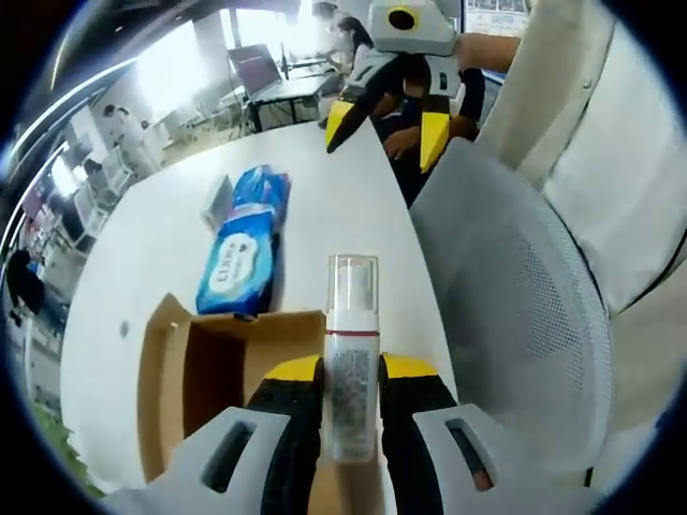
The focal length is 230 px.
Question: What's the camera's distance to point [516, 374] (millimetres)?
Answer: 170mm from the camera.

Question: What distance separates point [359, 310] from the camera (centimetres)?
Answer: I'd say 11.2cm.

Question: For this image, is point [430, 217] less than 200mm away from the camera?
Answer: no

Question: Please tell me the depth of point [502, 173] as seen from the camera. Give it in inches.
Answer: The camera is 8.9in from point [502, 173].

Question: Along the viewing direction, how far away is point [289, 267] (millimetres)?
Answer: About 333mm from the camera.

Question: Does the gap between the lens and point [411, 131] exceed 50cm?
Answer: yes

